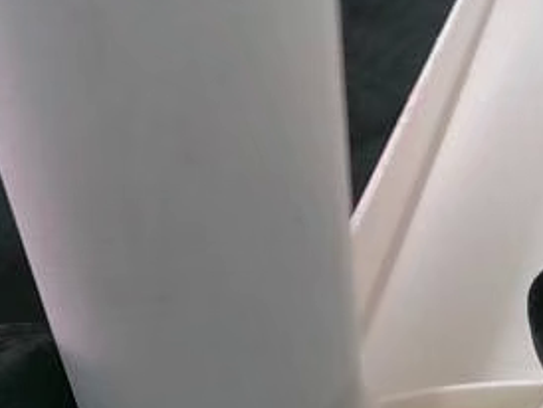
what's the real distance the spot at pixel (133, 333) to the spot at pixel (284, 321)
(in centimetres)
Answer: 1.4 centimetres
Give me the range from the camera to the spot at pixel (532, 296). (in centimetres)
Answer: 9.8 centimetres
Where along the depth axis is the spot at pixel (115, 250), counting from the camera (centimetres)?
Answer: 6.9 centimetres
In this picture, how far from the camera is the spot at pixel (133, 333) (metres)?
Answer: 0.073 metres
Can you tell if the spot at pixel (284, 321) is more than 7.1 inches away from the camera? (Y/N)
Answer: N
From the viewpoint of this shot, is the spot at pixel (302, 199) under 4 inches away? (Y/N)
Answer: Y
